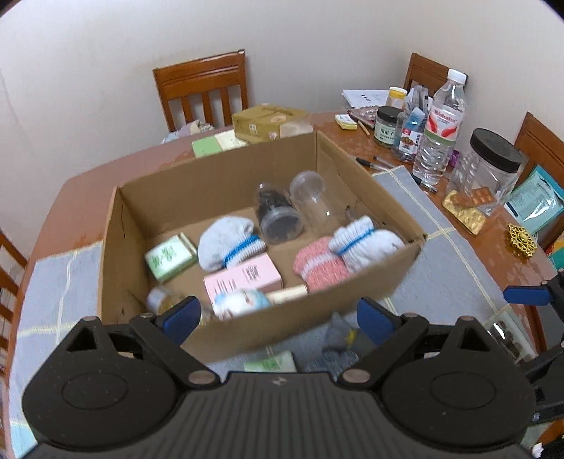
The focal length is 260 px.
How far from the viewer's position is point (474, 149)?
0.29m

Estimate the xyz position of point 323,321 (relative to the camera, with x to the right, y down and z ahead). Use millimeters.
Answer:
(42, 81, 245)

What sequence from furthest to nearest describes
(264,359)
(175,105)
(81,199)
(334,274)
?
(175,105) → (81,199) → (334,274) → (264,359)

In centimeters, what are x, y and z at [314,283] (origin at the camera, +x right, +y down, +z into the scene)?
(3.7, 4.8, 27.6)

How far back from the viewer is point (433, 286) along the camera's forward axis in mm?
292

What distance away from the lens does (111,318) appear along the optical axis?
0.605 feet

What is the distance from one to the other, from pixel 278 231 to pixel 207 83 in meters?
0.90

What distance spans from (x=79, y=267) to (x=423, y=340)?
0.45 m

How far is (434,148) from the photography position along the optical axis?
1.249 ft

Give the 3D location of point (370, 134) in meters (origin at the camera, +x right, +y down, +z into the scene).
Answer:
(0.214, -0.245, 0.565)

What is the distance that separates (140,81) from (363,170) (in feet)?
3.46

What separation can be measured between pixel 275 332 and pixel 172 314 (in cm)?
13.3

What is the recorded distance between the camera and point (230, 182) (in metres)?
0.35

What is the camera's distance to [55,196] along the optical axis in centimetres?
101.4

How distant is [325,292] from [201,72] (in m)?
1.05

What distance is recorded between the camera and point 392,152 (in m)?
0.50

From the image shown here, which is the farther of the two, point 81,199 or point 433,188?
point 81,199

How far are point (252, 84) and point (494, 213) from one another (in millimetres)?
1066

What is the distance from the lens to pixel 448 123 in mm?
335

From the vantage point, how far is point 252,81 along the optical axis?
101.9cm

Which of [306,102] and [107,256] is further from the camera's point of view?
[306,102]

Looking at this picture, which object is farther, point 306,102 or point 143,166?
point 306,102

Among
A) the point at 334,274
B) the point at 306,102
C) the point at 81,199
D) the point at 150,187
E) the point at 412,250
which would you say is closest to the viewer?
the point at 412,250
